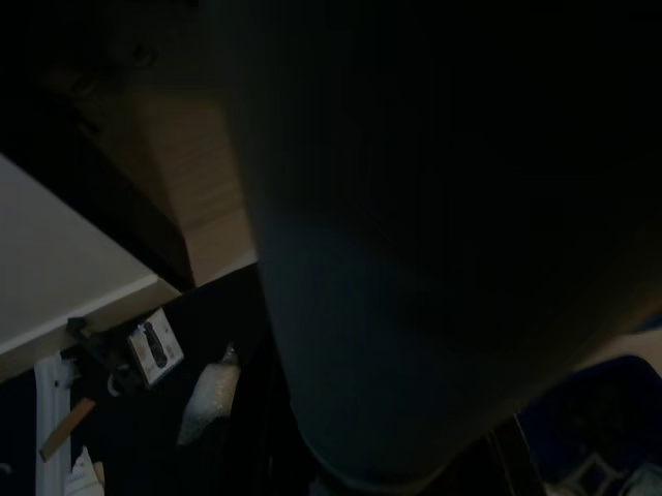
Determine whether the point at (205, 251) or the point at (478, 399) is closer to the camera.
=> The point at (478, 399).
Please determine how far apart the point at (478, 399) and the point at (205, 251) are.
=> 0.874 metres.
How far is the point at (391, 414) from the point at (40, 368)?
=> 0.992 metres.
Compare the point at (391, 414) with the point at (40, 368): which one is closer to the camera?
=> The point at (391, 414).
